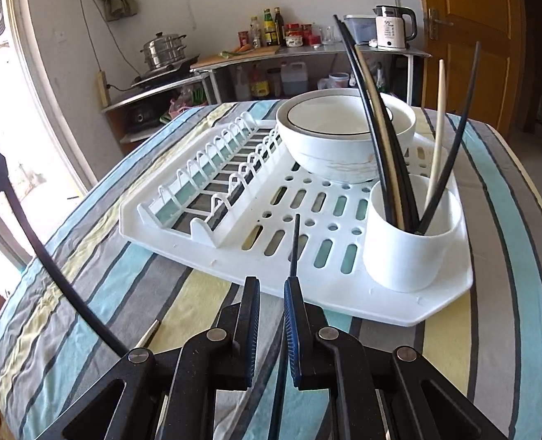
- What's the camera's distance to the white cup at (411,250)? In mm, please. Roughly is fine.
= 138
- Can you tell if the rack at (436,304) is closer to the camera than the metal-tipped chopstick at (150,330)? Write 1 for yes and 0 for no.
= 1
- Which is closest to the camera between the white bowl at (345,138) and point (222,208)?
= white bowl at (345,138)
- What's the straight distance from the white bowl at (345,138) over to the rack at (436,304)? In mm, please. Roughly is fine.
= 152
- What distance is point (111,320) from the camera at? In mm, please. Roughly is fine.
= 196
